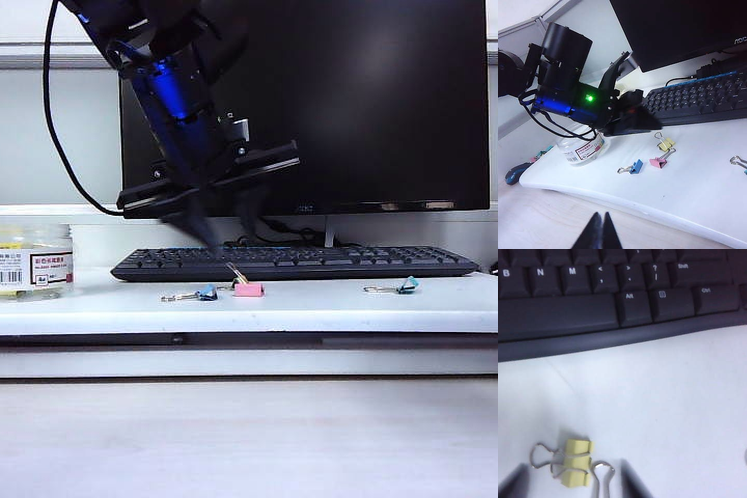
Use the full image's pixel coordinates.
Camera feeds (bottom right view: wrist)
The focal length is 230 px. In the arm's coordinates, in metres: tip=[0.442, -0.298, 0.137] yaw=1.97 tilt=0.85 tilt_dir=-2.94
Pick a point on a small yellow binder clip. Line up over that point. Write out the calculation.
Small yellow binder clip: at (576, 462)
Spot straight below the gripper: (563, 463)
Offset right in the image: about 0.008 m
Offset up in the image: about 0.001 m
Image right, in the arm's axes = (cos(yaw), sin(yaw)) = (cos(1.97), sin(1.97)) = (-0.389, 0.921)
Image up, in the arm's axes = (-sin(yaw), cos(yaw)) = (-0.921, -0.389)
Move = offset right * image right + offset up * image up = 0.008 * (-0.389, 0.921) + 0.001 * (-0.921, -0.389) = (-0.004, 0.007) m
Target = tip + move = (0.442, -0.298) + (-0.004, 0.007) = (0.438, -0.291) m
Length of the move = sqrt((-0.004)^2 + 0.007^2) = 0.008 m
Lined up before the move (within 0.02 m)? 0.008 < 0.02, so yes
